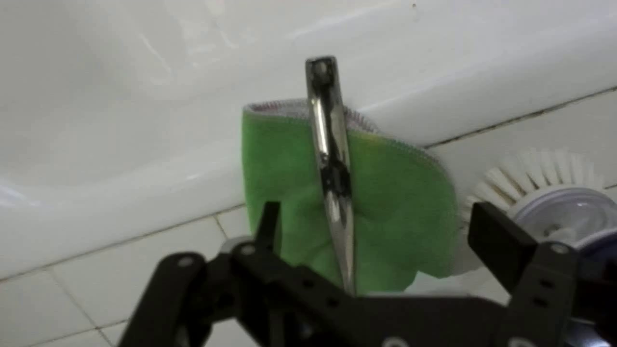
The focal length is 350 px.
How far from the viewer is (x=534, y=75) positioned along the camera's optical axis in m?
0.165

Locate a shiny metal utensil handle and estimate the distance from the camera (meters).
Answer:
(332,140), 0.163 meters

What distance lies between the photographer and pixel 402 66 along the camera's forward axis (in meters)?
0.171

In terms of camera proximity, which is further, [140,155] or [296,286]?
[140,155]

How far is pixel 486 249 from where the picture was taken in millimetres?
146

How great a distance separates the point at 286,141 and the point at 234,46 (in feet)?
0.193

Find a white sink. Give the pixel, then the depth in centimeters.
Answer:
[120, 120], 19.1 centimeters

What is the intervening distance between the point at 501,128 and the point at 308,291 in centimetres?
13.8

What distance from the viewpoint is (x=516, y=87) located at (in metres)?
0.166

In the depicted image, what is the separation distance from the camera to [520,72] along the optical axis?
0.538 feet

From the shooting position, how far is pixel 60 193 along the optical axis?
0.195 m

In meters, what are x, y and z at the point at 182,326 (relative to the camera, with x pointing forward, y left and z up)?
(0.084, 0.030, -0.036)

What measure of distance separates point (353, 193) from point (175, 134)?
0.099 m

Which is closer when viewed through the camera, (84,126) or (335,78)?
(335,78)

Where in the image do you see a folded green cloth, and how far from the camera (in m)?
(399, 206), 0.183 m

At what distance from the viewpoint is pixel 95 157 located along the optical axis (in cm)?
19.5

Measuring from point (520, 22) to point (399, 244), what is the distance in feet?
0.396

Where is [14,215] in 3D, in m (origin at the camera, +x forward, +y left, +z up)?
(0.194, 0.161, -0.022)

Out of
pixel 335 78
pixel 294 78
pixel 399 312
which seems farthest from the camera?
pixel 294 78

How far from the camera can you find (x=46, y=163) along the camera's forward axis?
0.653 ft
